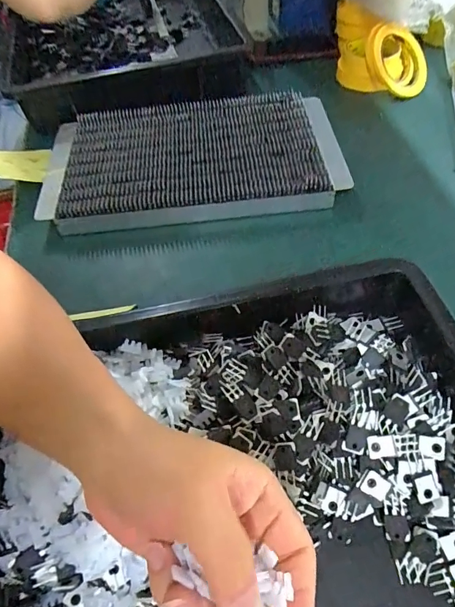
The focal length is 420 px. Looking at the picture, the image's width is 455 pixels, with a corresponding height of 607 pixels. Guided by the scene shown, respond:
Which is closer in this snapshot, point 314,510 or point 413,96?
point 314,510

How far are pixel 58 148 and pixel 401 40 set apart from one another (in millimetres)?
555

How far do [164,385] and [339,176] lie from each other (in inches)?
12.90

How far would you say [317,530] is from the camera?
285mm

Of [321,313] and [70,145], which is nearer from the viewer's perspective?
[321,313]

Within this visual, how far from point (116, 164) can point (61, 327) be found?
0.342 meters

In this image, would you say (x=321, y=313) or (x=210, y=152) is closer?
(x=321, y=313)

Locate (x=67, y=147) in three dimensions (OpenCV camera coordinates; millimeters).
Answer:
(-218, -212, 588)

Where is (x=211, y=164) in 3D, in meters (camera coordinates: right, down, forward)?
(-0.019, -0.172, 0.531)

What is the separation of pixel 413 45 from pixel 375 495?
2.291 ft

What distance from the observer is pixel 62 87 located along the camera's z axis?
0.605m

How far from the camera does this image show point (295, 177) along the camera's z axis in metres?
0.504

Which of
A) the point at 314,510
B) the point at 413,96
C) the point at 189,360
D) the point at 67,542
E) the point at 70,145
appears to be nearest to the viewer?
the point at 67,542

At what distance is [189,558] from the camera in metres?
0.195

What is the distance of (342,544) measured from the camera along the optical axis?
282mm

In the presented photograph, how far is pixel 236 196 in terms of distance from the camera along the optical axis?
1.622 ft

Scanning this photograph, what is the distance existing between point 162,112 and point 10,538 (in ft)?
1.793

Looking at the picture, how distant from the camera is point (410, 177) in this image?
53.2cm

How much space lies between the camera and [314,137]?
0.552m

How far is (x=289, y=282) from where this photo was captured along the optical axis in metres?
0.340

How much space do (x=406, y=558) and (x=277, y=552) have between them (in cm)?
13.3

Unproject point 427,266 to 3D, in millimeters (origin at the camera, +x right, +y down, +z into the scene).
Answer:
(207, -38, 428)

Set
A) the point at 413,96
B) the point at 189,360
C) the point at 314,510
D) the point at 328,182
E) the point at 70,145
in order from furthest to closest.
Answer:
the point at 413,96, the point at 70,145, the point at 328,182, the point at 189,360, the point at 314,510
